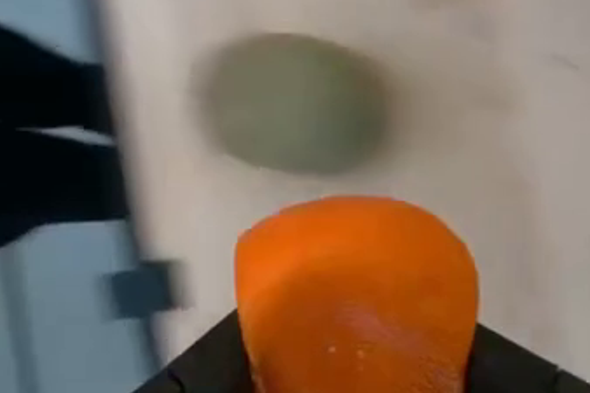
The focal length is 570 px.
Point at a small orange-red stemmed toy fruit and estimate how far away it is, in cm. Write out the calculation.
Position in the image: (355, 264)
Endpoints: (241, 325), (475, 325)
Apparent size = 475 - 241 = 234 px
True size ~ 3.3 cm
Distance = focal length * true size / apparent size = 570 * 3.3 / 234 = 8.0 cm
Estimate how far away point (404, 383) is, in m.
0.078
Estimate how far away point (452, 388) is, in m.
0.081
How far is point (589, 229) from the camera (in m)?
0.171
